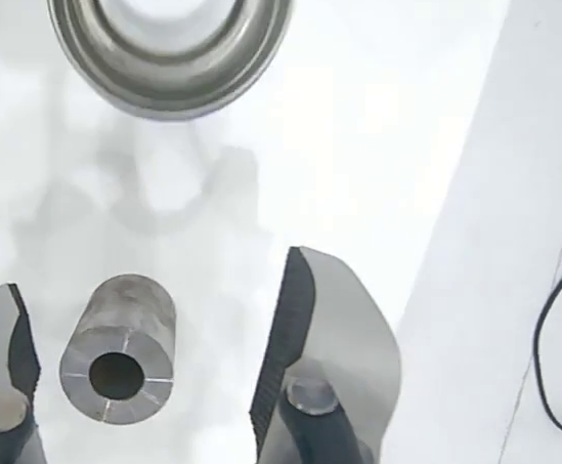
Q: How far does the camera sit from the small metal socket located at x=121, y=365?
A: About 156 millimetres.
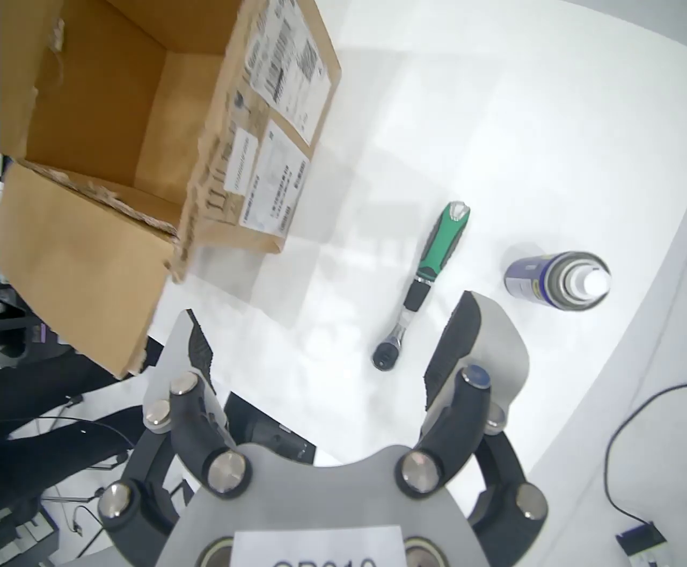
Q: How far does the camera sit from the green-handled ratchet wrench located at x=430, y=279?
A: About 276 millimetres.
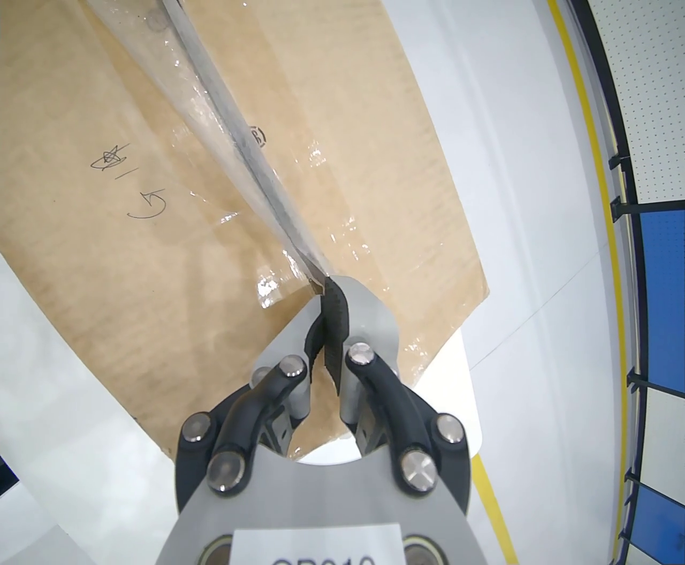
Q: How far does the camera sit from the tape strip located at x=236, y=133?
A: About 110 millimetres.
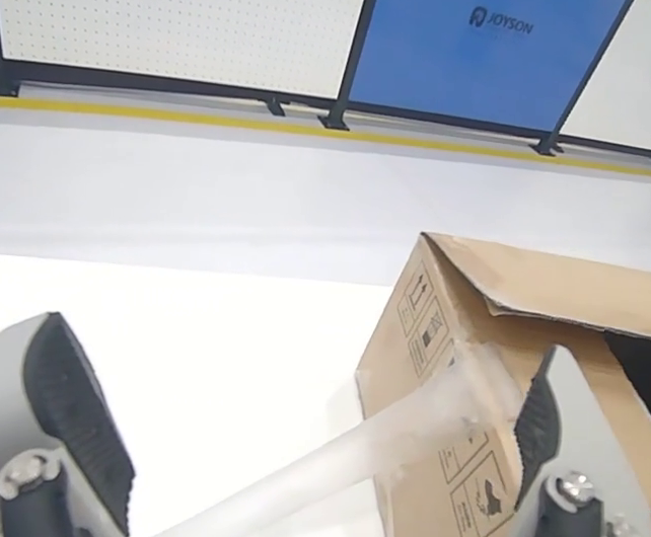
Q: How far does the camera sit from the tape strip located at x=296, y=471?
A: About 251 millimetres.
